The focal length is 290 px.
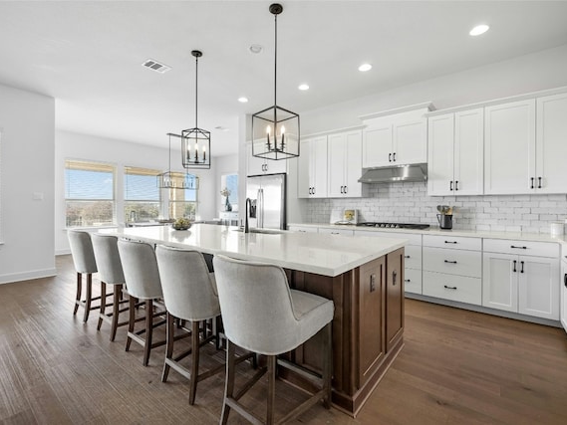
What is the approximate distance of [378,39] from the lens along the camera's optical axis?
3019 mm

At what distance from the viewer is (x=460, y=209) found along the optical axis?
382cm

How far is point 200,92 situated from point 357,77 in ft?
7.75

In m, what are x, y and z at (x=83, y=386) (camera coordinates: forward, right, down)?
(1.91, -1.34, 1.16)

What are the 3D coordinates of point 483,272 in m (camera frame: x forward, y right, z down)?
(3.11, 2.19, 0.65)

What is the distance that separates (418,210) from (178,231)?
328 centimetres

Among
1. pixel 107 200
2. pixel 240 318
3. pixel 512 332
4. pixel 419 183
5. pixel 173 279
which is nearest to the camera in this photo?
pixel 240 318

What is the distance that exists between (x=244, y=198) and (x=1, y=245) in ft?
12.5

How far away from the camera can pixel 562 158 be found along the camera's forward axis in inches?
118

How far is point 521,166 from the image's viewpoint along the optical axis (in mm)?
3201

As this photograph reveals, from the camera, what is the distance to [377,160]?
418 cm

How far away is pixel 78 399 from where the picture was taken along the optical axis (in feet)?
5.87

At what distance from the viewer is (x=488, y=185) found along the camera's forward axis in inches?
134

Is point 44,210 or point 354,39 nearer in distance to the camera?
point 354,39

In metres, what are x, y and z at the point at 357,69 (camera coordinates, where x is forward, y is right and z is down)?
(3.69, 0.95, -1.85)

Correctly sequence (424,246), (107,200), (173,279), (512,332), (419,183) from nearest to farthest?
(173,279) → (512,332) → (424,246) → (419,183) → (107,200)

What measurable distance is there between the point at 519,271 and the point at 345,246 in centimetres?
217

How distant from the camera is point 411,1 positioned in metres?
2.47

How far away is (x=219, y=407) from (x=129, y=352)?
1.10 meters

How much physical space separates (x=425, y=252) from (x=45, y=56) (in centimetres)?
515

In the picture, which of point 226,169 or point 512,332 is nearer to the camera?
point 512,332

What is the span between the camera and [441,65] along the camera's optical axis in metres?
3.58

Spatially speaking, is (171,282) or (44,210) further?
(44,210)
